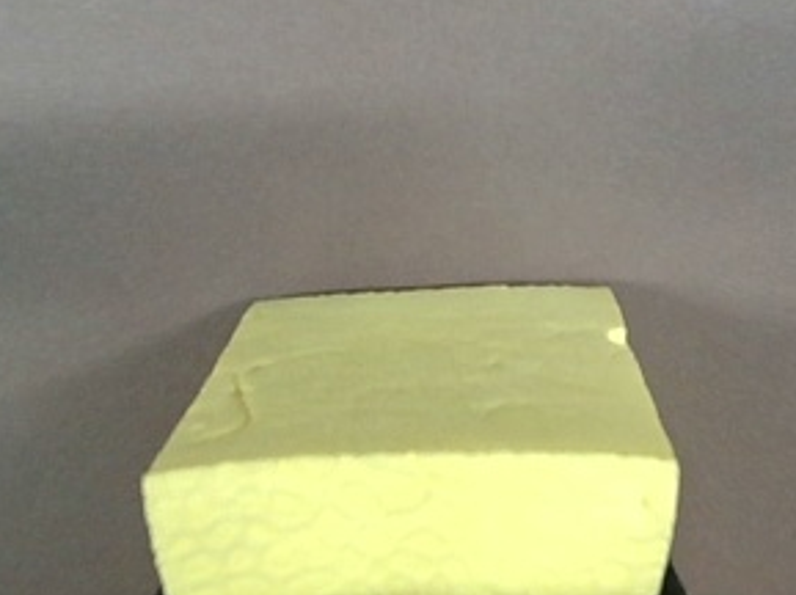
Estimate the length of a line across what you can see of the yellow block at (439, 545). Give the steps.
Real span ~ 5.6 cm
Opposite edges: (155, 545), (667, 545)
Apparent span = 667 - 155 = 512 px
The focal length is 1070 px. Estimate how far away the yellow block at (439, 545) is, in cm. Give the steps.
Distance from the camera = focal length * real span / apparent span = 1070 * 5.6 / 512 = 11.7 cm
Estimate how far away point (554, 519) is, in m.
0.12
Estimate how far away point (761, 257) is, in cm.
18.2
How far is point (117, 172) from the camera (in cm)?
17.5
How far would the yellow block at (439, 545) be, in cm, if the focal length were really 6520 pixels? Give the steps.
Distance from the camera = focal length * real span / apparent span = 6520 * 5.6 / 512 = 71.3 cm
